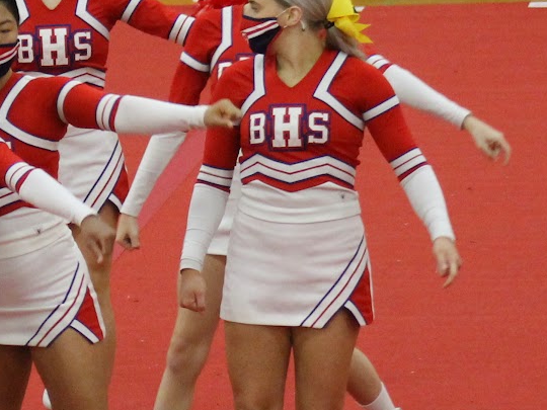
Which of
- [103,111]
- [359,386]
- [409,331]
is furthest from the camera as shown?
[409,331]

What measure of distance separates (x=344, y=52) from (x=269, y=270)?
1.98 feet

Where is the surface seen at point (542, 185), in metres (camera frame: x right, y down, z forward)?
(1.19, -0.08, 15.18)

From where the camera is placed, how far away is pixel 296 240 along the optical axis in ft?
29.2

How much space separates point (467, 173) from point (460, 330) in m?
3.17

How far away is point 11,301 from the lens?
881 centimetres

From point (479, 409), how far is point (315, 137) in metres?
2.92

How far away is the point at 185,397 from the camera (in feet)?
33.4

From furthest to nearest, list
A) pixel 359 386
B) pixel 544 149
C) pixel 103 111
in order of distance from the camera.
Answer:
pixel 544 149
pixel 359 386
pixel 103 111

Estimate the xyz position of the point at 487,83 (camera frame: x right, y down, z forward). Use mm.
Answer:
(1118, -634, 17899)

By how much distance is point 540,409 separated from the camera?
11.4m

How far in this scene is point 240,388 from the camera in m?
9.07

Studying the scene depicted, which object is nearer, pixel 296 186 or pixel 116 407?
pixel 296 186

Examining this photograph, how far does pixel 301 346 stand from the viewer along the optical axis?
29.5ft

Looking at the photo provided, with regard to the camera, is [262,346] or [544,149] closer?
[262,346]

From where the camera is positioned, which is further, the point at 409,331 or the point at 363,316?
the point at 409,331

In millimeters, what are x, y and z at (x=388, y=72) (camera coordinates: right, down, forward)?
(306, -353, 9116)

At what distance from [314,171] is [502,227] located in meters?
5.65

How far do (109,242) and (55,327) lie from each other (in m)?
0.88

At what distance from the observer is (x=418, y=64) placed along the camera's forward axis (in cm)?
1879

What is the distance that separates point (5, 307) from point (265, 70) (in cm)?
91

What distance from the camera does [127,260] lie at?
1438cm

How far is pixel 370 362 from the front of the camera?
36.7ft
